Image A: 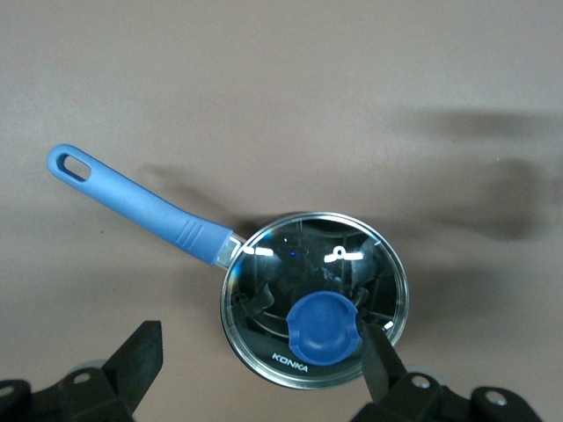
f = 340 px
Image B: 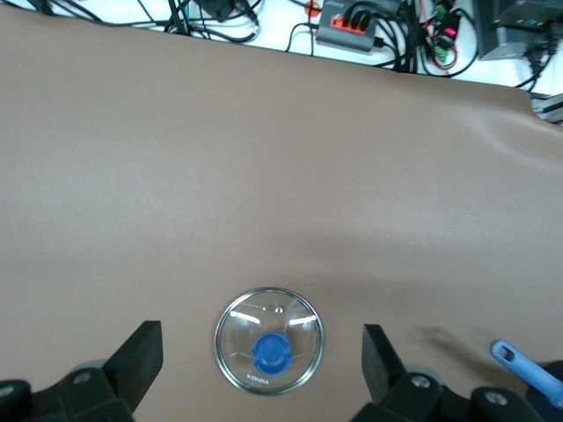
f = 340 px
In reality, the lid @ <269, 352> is 17.1 cm wide.
